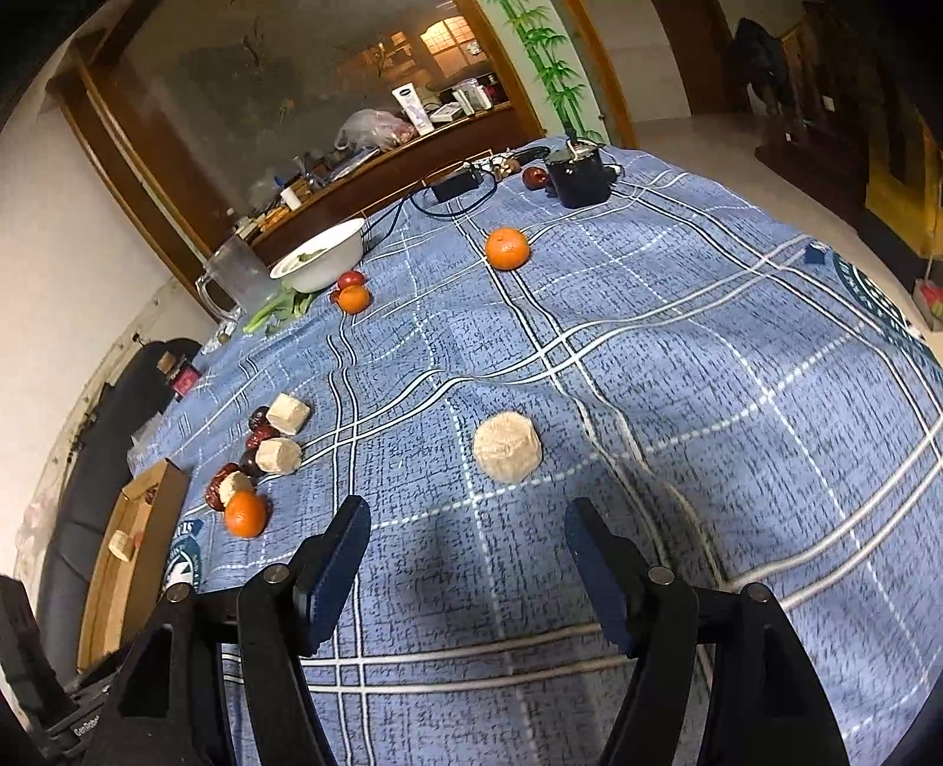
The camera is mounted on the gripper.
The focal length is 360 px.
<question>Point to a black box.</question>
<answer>column 578, row 174</answer>
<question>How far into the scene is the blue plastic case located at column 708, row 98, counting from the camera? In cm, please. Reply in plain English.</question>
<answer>I don't see any blue plastic case in this image.</answer>
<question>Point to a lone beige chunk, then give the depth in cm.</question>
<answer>column 506, row 447, 15 cm</answer>
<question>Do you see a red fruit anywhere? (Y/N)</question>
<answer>Y</answer>
